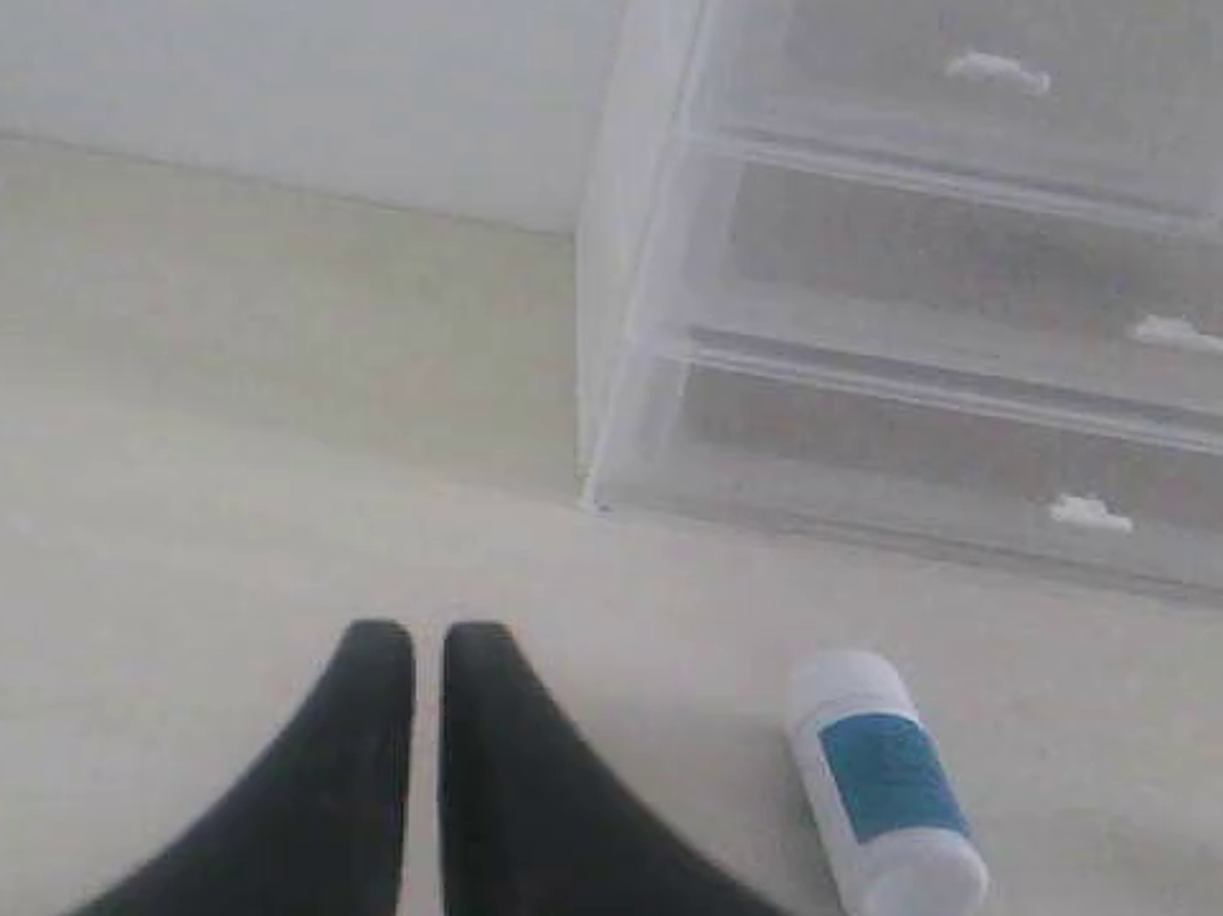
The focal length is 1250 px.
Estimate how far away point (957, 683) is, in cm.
42.1
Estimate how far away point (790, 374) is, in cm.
43.4
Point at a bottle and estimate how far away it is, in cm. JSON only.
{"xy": [884, 790], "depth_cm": 32.6}
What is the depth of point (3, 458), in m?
0.446
